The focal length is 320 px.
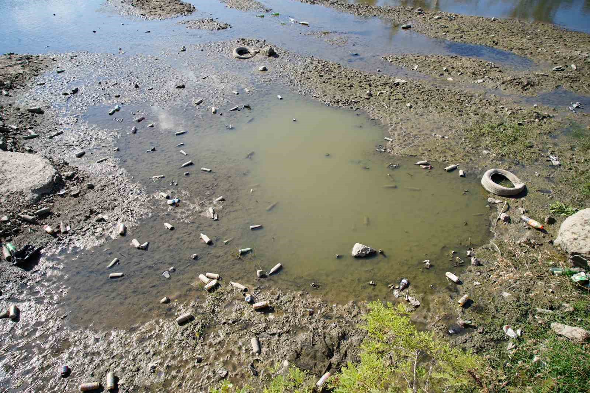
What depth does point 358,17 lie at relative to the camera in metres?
16.7

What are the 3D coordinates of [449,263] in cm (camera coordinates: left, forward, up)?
(-275, 574, -119)

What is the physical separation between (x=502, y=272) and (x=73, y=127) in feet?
35.5

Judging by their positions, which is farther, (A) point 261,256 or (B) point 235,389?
(A) point 261,256

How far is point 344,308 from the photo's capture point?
506cm

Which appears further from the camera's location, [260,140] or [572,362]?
[260,140]

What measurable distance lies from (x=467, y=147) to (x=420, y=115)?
175 cm

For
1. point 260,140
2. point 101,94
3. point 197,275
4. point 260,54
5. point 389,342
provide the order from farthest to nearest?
1. point 260,54
2. point 101,94
3. point 260,140
4. point 197,275
5. point 389,342

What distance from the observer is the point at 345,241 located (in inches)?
244

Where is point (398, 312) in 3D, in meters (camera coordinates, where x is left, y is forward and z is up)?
(-1.43, 4.48, -1.61)

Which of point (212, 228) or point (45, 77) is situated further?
point (45, 77)

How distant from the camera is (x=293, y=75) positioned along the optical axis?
11.6m

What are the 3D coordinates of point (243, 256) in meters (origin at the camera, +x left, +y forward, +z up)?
(0.94, 5.85, -1.09)

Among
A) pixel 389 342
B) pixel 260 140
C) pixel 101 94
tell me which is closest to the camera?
pixel 389 342

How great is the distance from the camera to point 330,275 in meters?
5.60

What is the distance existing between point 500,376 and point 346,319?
202 centimetres

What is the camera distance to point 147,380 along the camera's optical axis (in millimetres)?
4203

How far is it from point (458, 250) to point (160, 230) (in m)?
5.65

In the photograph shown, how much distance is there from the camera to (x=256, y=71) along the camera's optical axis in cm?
1191

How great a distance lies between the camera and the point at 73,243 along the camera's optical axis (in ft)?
19.8

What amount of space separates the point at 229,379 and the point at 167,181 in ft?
15.2

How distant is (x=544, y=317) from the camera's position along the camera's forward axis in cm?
471

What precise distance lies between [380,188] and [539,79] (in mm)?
8238
